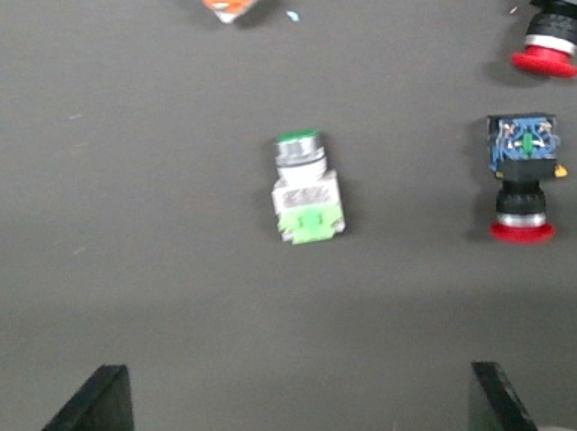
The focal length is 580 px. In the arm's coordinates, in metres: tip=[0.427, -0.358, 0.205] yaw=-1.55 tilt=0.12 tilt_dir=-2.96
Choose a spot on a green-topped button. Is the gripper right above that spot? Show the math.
Green-topped button: pixel (306, 187)
Where the gripper would land: (314, 226)
Gap right in the picture ≈ -0.005 m
Gap up in the picture ≈ 0.023 m
Picture right, in the arm's axes = (cos(yaw), sin(yaw)) = (cos(-1.55), sin(-1.55)) = (0.021, -1.000)
Picture up, in the arm's axes = (-sin(yaw), cos(yaw)) = (1.000, 0.021)
Move = gap right · picture right + gap up · picture up = -0.005 · (0.021, -1.000) + 0.023 · (1.000, 0.021) = (0.023, 0.005) m
New position = tip + move = (0.427, -0.358) + (0.023, 0.005) = (0.450, -0.353) m
Distance to move = √(0.023² + 0.005²) = 0.024 m
Lined up (within 0.02 m)? 0.024 ≥ 0.02, so no
